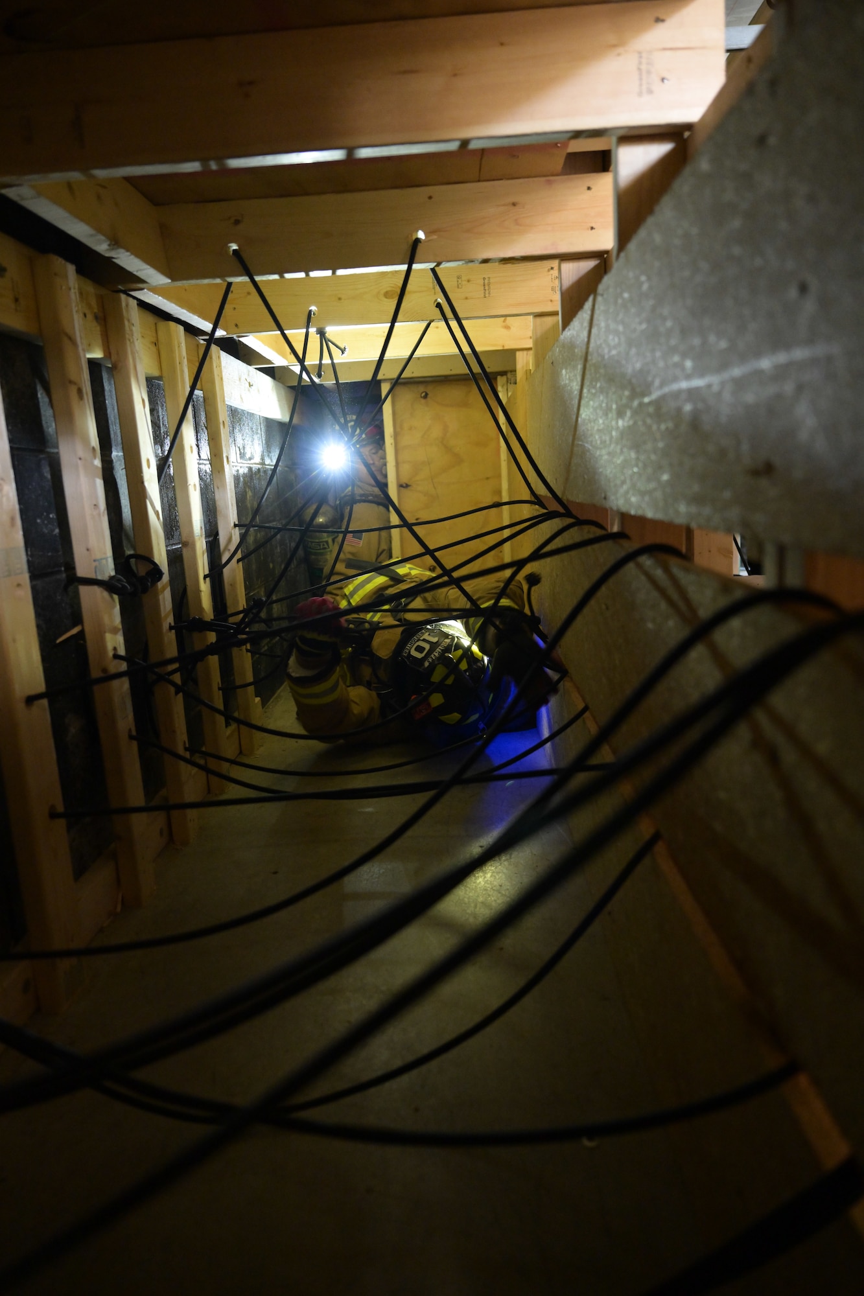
Prompt: Tell me how far into the scene pixel column 304, row 66 sits, measured from the camera.
Response: 3.8ft

Prompt: Out of the firefighter and the wooden beam located at column 91, row 556, which one is the farther away?
Response: the firefighter

Prompt: Which one is less deep in the scene, pixel column 503, row 1037 or pixel column 316, row 229?
Response: pixel column 503, row 1037

